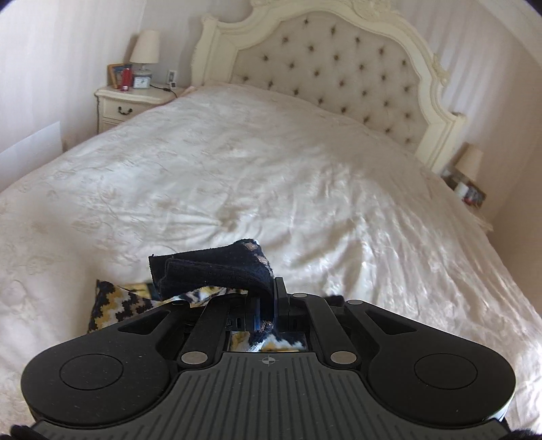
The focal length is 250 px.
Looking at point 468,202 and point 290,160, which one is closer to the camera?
point 290,160

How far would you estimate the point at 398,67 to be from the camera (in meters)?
1.147

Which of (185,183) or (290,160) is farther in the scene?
(290,160)

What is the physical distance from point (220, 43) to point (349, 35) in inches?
30.68

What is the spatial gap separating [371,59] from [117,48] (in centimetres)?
162.6

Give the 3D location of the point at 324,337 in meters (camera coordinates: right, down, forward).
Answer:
(0.017, 0.034, 0.070)

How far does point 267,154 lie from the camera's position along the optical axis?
0.796 metres

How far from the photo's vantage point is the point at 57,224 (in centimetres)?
33.3

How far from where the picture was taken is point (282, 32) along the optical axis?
3.759 feet

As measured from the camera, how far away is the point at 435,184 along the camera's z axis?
1.196 metres

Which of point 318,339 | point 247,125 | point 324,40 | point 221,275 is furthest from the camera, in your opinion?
point 324,40

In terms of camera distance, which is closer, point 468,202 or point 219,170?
point 219,170

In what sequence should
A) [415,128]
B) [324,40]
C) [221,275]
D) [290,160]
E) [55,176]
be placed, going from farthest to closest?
[415,128] > [324,40] > [290,160] > [55,176] > [221,275]

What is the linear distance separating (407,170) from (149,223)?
122.3cm

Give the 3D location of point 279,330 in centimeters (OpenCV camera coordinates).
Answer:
(0.4, 4.3, 9.7)

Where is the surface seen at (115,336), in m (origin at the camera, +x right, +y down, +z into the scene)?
(-0.048, 0.035, 0.063)

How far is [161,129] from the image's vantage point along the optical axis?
2.260 ft

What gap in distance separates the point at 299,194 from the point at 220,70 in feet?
3.870

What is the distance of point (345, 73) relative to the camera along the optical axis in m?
1.240

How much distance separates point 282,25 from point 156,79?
0.937 metres

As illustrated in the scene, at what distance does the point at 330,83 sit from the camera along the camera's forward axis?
1.296 metres

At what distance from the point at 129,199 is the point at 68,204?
133mm

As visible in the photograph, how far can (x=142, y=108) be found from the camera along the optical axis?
4.008 ft
